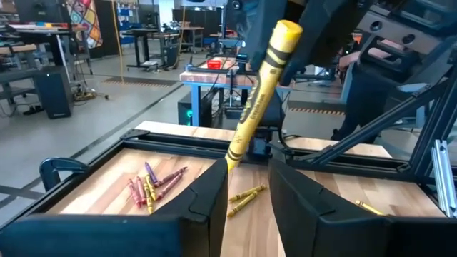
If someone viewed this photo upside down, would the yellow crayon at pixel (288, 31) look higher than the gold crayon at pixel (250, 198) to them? no
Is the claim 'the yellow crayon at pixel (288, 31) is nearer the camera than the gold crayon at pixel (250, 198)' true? yes
